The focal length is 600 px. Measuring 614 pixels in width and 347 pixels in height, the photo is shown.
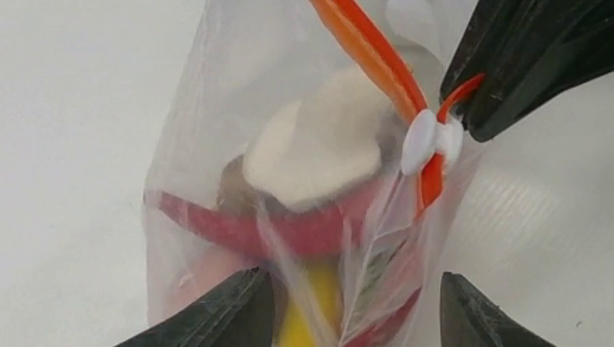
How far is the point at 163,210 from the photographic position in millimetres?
396

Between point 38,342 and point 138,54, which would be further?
point 138,54

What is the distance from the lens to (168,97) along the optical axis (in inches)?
17.59

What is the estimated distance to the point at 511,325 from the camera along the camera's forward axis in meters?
0.101

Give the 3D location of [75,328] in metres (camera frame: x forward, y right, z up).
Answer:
(0.365, -0.135, -0.092)

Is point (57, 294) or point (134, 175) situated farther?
point (134, 175)

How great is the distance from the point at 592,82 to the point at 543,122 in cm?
5.4

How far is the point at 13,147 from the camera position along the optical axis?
0.436 metres

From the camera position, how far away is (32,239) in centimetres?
39.8

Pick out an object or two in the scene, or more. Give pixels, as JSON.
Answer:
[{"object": "zip-top bag", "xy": [221, 82]}, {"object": "food", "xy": [303, 229]}]

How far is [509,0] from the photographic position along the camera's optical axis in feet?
0.479

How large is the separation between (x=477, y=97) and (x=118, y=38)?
1.243 feet

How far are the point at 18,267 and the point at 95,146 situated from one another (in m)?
0.094

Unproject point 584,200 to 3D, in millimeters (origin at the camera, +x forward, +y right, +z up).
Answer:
(376, 181, -17)

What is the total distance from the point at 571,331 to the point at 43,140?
36.8 cm

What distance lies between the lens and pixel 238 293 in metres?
0.125

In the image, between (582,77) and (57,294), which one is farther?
(57,294)

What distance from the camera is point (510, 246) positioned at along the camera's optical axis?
365mm
